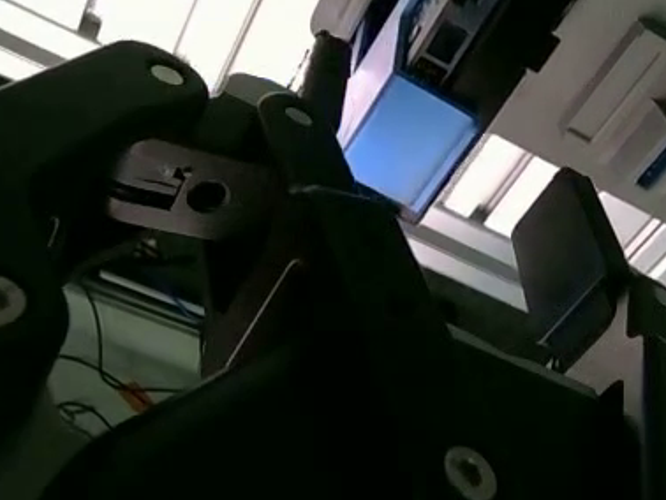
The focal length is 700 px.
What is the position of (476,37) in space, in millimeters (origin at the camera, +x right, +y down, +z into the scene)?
(29, -42, 134)

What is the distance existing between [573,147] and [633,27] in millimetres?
59

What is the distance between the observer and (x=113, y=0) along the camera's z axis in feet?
0.966

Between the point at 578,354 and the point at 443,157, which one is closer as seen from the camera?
the point at 578,354

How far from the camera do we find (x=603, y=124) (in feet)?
0.945

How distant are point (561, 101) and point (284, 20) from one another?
12.5 cm

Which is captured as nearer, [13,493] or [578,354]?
[13,493]

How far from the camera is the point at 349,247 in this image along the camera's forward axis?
0.278 feet

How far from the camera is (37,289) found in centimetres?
6.8

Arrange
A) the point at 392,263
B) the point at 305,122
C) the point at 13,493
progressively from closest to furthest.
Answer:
the point at 13,493, the point at 392,263, the point at 305,122

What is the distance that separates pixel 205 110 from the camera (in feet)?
0.348

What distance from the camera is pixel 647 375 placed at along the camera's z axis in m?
0.089

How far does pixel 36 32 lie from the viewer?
1.005 ft

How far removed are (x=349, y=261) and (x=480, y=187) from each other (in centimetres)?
26.2

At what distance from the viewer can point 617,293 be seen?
11.8cm

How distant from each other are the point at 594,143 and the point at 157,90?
0.239 meters

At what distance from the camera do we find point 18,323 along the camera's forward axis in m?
0.064

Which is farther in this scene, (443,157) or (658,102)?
(658,102)

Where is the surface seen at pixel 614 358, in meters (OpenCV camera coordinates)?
(0.042, 0.016, 0.103)

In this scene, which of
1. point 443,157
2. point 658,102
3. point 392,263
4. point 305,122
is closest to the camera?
point 392,263

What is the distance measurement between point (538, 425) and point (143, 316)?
4.325ft

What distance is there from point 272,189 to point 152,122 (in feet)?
0.062

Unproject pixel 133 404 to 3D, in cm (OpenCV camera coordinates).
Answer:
(-40.6, 31.3, 150.3)
